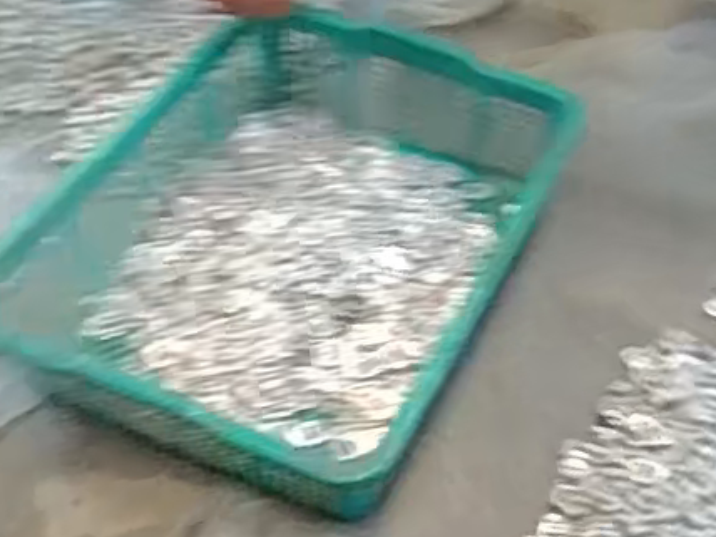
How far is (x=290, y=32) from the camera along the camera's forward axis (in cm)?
107.7

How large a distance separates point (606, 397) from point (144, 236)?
0.455 m

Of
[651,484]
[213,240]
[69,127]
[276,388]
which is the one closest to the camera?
[651,484]

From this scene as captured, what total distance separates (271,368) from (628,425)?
31.2cm

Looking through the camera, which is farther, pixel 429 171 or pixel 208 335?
pixel 429 171

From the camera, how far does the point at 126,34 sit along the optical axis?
120.2 cm

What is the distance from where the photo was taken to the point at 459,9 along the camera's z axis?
124.3cm

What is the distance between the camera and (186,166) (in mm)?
1022

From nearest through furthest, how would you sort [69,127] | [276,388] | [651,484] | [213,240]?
[651,484] → [276,388] → [213,240] → [69,127]

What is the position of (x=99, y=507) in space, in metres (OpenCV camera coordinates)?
(-0.203, 0.191, 0.819)

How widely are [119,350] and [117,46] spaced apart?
437 millimetres

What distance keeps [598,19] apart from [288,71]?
53.9 cm

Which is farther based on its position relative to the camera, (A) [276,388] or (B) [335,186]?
(B) [335,186]

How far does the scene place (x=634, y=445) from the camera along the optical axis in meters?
0.816

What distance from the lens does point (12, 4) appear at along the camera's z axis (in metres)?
1.174

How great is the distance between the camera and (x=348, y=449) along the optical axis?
835 mm

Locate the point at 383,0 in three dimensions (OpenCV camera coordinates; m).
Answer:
(0.035, -0.329, 1.258)

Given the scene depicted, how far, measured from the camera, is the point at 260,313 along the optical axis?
90.2 centimetres

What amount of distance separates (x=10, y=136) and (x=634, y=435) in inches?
28.22

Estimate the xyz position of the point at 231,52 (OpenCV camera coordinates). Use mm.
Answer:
(-123, -216, 1046)

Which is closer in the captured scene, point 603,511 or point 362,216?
point 603,511

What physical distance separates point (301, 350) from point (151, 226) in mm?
210

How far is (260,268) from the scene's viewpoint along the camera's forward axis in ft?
3.060
